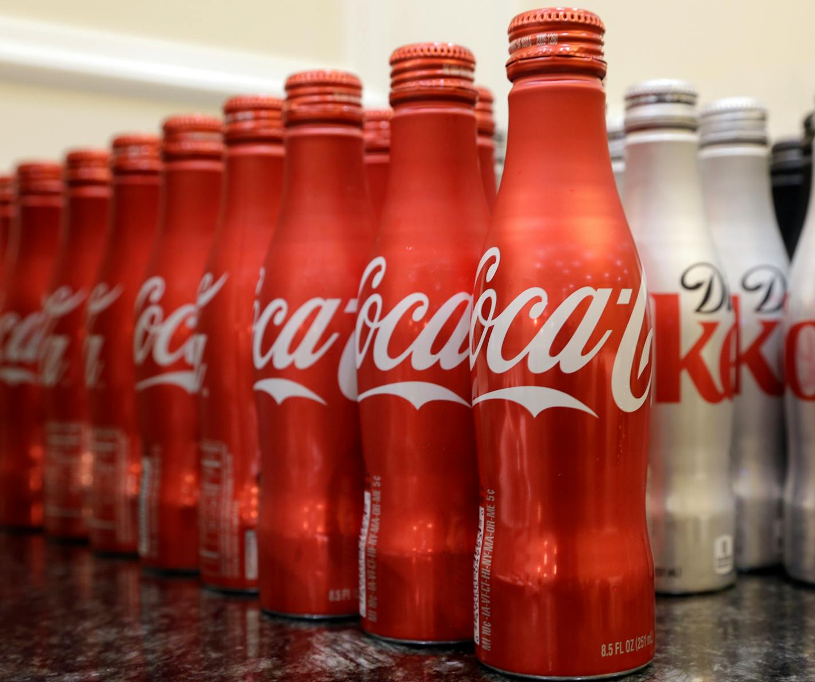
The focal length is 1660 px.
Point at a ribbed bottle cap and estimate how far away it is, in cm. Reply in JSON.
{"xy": [556, 42], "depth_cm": 49.2}
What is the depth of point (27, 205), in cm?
79.8
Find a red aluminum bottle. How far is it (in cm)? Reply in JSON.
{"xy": [563, 380], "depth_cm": 48.0}
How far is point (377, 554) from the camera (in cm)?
53.2
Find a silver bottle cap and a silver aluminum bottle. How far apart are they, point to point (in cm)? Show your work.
Silver bottle cap: pixel (660, 105), depth: about 59.8 cm
Silver aluminum bottle: pixel (680, 344), depth: about 59.3 cm
Offset across the image: about 8.6 cm
Depth offset = 59.8 - 59.3 = 0.5 cm
Total distance = sqrt(offset across the image^2 + depth offset^2) = sqrt(8.6^2 + 0.5^2) = 8.6 cm
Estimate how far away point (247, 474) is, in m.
0.60
